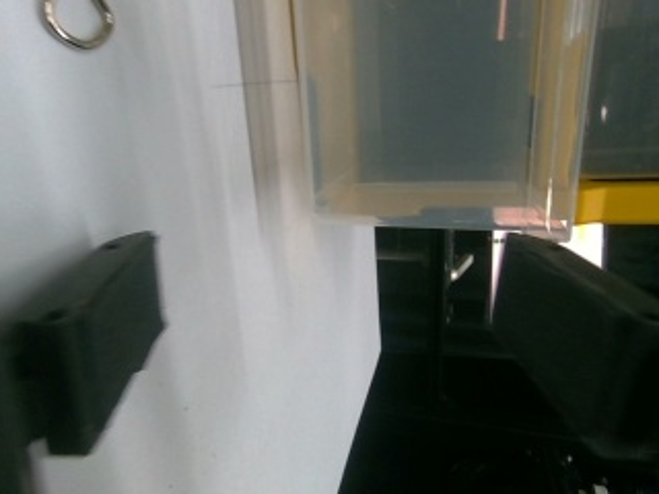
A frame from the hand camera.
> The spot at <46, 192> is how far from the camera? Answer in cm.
about 8.2 cm
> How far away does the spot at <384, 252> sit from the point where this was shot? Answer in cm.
about 169.7 cm
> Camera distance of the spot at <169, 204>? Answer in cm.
about 12.1 cm
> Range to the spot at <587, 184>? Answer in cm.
about 20.9 cm
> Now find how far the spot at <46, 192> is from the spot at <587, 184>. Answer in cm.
about 21.2 cm
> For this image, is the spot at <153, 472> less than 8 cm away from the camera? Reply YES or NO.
NO
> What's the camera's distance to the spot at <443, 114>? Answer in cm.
about 20.7 cm
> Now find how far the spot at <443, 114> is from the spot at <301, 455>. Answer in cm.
about 19.3 cm
